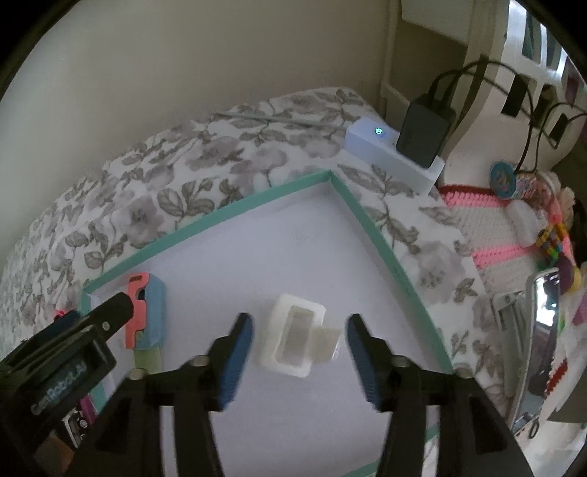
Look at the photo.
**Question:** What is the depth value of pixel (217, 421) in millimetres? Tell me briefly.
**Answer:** Maybe 135 mm.

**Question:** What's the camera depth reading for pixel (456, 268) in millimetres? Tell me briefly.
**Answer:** Somewhere near 177 mm.

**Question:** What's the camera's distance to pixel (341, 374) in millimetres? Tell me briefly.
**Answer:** About 148 mm.

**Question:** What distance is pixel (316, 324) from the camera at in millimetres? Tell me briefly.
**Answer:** Around 142 mm.

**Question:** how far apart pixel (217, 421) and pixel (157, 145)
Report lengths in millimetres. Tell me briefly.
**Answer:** 387 mm

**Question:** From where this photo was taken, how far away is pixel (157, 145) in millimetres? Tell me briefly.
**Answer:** It's about 286 mm away.

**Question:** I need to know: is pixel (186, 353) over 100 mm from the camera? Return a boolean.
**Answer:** True

